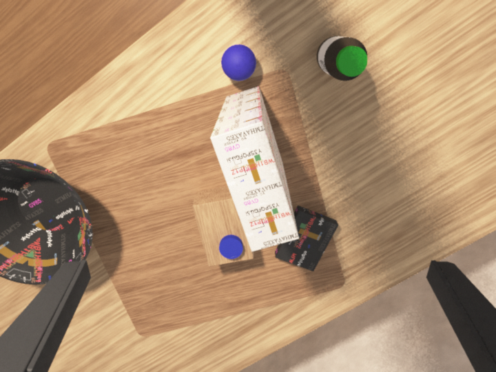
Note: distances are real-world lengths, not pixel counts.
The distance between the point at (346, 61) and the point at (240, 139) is 0.17 m.
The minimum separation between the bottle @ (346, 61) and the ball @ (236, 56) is 0.08 m.
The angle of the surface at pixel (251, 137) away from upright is 90 deg.
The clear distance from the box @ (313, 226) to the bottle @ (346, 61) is 0.18 m.
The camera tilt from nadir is 21 deg.
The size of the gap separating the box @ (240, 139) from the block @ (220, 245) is 0.02 m.
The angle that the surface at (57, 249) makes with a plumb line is 34 deg.
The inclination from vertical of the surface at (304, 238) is 90 deg.
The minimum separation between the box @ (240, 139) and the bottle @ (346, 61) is 0.08 m.
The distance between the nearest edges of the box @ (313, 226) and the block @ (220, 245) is 0.04 m.
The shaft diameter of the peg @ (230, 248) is 0.03 m.
